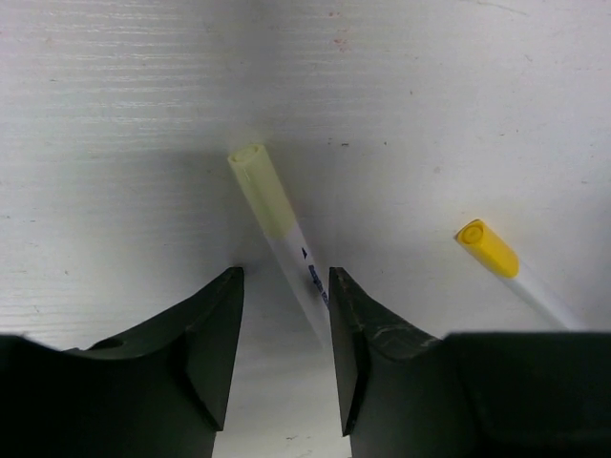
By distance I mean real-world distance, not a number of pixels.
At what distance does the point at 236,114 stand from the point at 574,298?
0.194 metres

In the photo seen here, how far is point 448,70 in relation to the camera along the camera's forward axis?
0.112m

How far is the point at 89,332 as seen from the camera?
156mm

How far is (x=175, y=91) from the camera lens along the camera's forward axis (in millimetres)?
104

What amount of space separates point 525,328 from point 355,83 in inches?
6.84

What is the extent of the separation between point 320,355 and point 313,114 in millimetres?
124

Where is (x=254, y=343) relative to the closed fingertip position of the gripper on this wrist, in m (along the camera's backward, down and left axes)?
(-0.026, 0.035, 0.015)

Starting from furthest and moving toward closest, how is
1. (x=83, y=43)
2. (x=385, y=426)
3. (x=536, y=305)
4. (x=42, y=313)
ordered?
1. (x=536, y=305)
2. (x=42, y=313)
3. (x=83, y=43)
4. (x=385, y=426)

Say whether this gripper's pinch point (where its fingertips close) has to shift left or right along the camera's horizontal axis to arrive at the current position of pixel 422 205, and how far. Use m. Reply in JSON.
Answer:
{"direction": "right", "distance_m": 0.052}

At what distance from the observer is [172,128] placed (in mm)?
110

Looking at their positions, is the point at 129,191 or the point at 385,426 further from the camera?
the point at 129,191

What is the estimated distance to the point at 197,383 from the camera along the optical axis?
0.267 ft

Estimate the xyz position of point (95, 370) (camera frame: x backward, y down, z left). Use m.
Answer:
(-0.046, 0.017, 0.025)

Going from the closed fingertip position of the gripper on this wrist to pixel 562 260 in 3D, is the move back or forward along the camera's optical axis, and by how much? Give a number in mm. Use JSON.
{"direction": "forward", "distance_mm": 25}

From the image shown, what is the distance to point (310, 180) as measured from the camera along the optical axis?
0.128m

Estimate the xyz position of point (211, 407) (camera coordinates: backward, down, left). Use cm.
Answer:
(-9.3, 4.4, 2.2)

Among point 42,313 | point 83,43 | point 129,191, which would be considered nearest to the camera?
point 83,43

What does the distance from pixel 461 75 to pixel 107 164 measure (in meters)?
0.112

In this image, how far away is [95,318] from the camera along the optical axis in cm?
15.1

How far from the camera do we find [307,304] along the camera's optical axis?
0.542 feet

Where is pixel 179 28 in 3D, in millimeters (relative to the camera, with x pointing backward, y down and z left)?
(-95, -52, 31)

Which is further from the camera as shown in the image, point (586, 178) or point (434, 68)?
point (586, 178)

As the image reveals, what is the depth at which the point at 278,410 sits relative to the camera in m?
0.217

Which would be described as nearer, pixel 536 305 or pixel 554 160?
pixel 554 160

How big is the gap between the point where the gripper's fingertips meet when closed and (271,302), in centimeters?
1.9

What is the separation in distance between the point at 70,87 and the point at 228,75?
42 millimetres

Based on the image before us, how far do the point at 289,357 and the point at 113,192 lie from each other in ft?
0.378
